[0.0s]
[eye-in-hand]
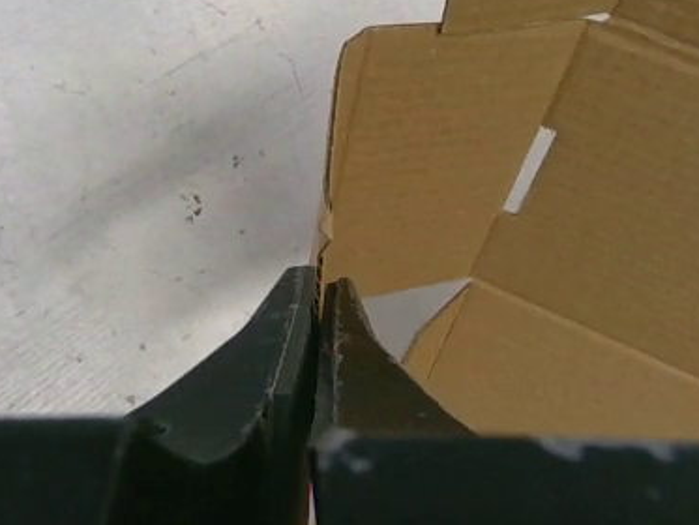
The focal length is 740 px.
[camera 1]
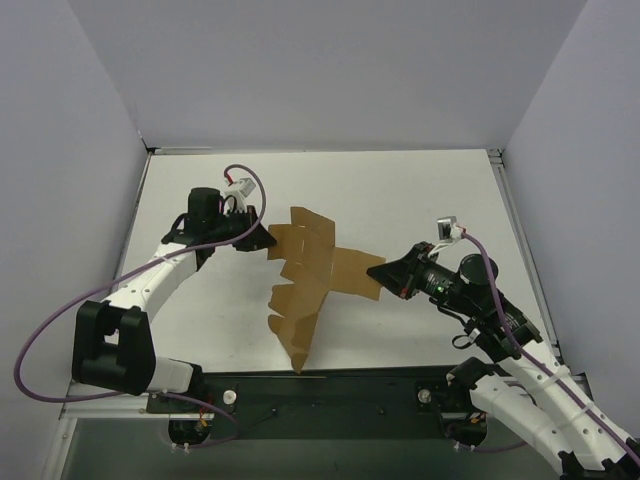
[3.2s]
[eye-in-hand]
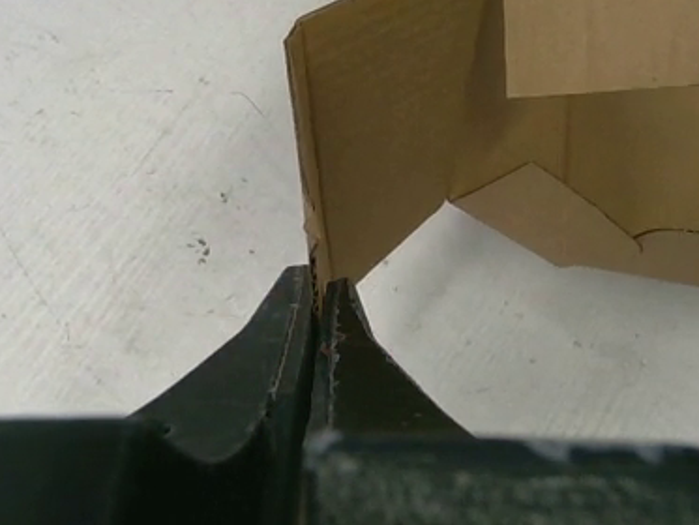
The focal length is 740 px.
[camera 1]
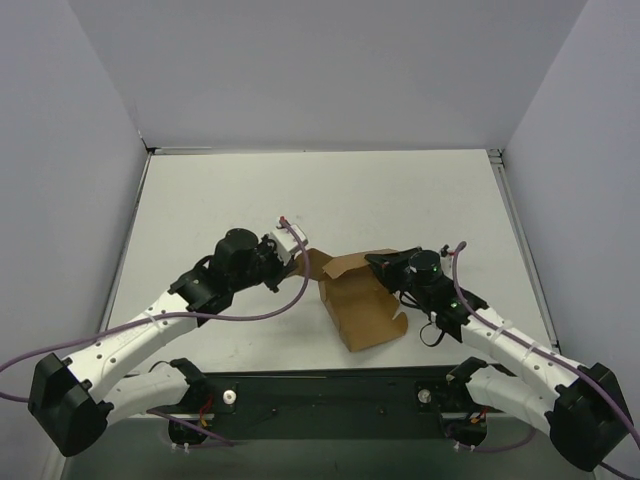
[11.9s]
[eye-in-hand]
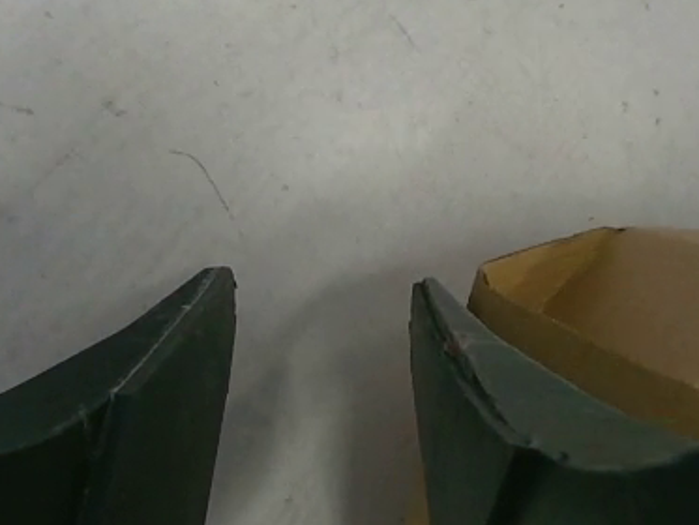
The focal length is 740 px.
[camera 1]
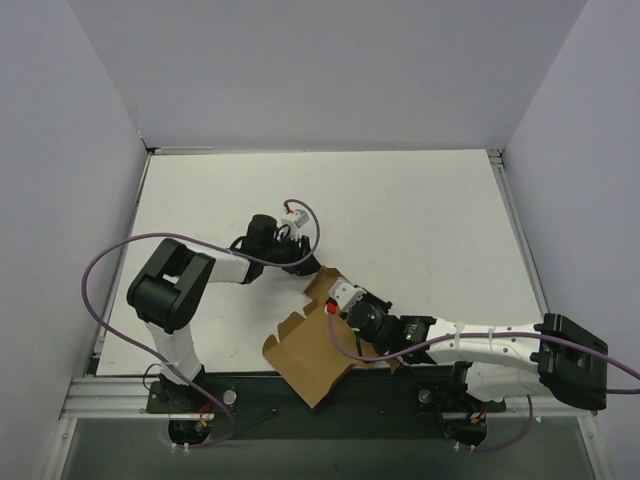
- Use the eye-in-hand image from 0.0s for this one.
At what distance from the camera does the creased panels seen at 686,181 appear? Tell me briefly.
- About 171 mm.
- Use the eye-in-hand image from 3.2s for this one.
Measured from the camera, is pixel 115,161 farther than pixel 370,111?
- Yes
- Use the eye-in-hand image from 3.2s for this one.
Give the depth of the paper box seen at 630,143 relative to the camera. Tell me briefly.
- Approximately 303 mm.
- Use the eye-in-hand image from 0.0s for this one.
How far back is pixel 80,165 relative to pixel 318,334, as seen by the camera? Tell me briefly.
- Pixel 80,165 sits 147 mm further back.
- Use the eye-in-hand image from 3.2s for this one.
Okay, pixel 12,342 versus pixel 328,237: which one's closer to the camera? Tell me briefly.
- The nearer one is pixel 328,237.
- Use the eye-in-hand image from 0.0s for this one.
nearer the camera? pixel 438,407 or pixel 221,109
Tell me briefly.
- Pixel 438,407, it seems.
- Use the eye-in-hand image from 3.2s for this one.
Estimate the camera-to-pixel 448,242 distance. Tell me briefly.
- Close to 326 mm.
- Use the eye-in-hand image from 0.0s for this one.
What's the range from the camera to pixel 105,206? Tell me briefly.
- That's 267 mm.
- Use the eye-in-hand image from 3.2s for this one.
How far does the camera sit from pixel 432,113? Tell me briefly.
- About 169 mm from the camera.
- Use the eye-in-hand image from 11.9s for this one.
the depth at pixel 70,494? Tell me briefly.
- Roughly 68 mm.
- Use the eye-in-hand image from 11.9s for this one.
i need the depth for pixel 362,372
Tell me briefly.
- Roughly 182 mm from the viewpoint.
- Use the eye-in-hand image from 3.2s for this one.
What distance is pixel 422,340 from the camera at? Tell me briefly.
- The camera is 322 mm from pixel 422,340.
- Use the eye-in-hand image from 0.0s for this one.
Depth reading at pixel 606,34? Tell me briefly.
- Around 154 mm.
